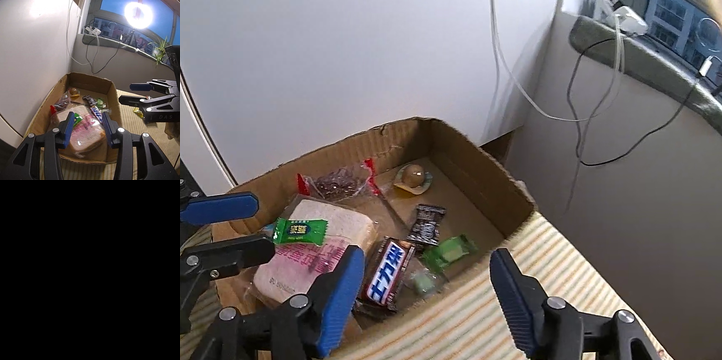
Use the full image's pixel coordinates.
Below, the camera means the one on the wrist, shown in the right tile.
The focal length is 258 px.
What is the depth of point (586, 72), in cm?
40.7
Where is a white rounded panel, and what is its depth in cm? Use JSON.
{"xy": [339, 49], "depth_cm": 24.2}
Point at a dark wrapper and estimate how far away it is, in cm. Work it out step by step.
Pixel: (428, 225)
Opposite edges: (413, 221), (439, 227)
Size in pixels = √((439 - 413)² + (227 - 221)²) = 27 px
Physical size ≈ 2.5 cm
Distance = focal length × physical size / size in pixels = 258 × 2.5 / 27 = 23.9 cm
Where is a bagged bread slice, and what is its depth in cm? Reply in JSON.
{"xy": [336, 222], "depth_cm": 21.1}
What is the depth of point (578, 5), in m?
0.401
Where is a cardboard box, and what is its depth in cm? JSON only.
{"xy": [507, 180], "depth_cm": 22.3}
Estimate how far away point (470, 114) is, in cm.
46.2
